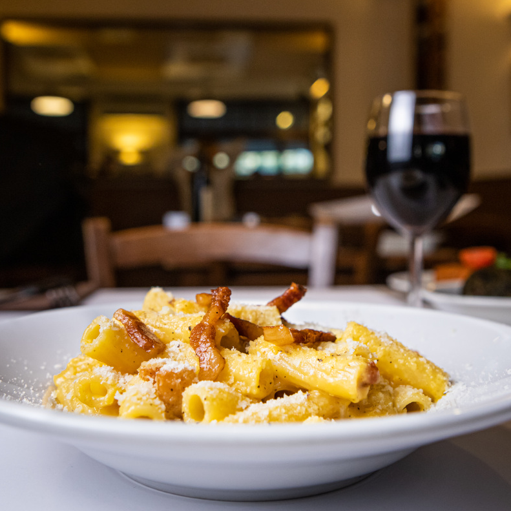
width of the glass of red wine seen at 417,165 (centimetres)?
8.1 centimetres

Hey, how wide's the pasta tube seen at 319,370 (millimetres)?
16 millimetres

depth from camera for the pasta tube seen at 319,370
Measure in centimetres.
32.1 centimetres

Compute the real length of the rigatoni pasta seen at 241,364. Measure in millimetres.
165 millimetres

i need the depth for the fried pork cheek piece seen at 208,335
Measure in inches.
13.1 inches

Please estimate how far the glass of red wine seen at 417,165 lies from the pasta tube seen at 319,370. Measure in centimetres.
31.3 centimetres

